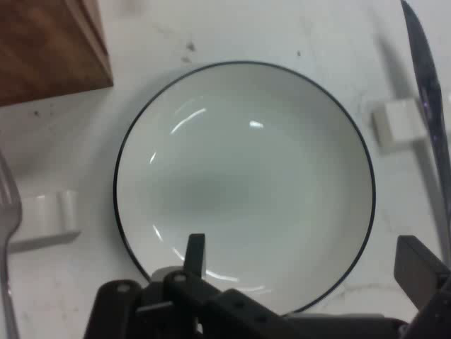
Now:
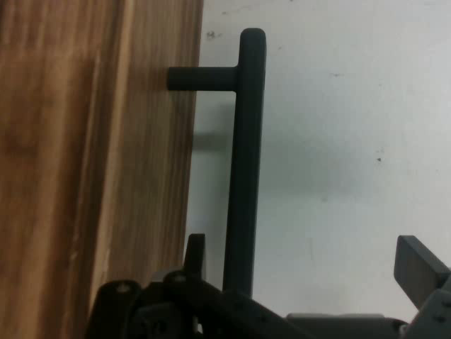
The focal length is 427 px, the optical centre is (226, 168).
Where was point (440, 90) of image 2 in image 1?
out of view
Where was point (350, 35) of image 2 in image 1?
out of view
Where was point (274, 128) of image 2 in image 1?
out of view
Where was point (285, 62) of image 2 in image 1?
out of view
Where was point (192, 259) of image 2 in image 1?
on the gripper
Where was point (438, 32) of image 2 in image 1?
out of view
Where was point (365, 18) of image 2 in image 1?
out of view
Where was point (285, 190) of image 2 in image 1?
out of view
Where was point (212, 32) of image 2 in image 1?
out of view
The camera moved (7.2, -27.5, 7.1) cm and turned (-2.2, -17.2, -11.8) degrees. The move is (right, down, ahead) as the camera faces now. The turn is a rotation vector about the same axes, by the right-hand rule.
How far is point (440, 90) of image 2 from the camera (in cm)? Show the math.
In image 1: out of view, so can't triangulate
Depth ≈ 28.8 cm
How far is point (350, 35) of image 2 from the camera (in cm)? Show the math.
In image 1: out of view, so can't triangulate
Depth ≈ 30.8 cm
